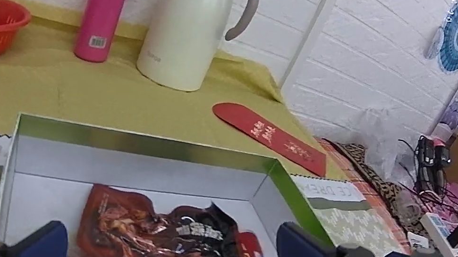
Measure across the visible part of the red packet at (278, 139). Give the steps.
True span ≈ 23.1 cm
Opposite edges: (217, 103), (326, 168)
Span in pixels = sqrt((326 - 217)^2 + (168 - 103)^2) = 127 px
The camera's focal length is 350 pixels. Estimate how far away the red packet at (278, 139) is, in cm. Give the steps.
Distance = focal length * true span / span in pixels = 350 * 23.1 / 127 = 63.7 cm
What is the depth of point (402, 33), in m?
0.855
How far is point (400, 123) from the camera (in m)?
1.055
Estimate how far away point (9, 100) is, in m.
0.409
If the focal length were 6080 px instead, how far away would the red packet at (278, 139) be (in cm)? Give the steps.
Distance = focal length * true span / span in pixels = 6080 * 23.1 / 127 = 1105.9 cm
